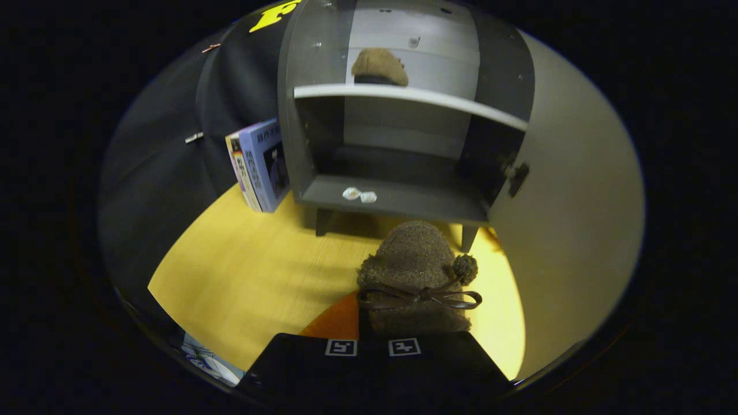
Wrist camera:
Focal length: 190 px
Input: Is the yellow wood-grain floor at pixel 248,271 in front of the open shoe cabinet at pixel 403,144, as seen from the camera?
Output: Yes
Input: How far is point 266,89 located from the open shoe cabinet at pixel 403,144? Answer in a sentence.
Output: The vector from point 266,89 to the open shoe cabinet at pixel 403,144 has a length of 54.9 centimetres.
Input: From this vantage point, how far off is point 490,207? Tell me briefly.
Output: The distance from the camera to point 490,207 is 27.8 centimetres.
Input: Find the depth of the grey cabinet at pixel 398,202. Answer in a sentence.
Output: From where the picture was taken, the grey cabinet at pixel 398,202 is about 30.1 centimetres away.
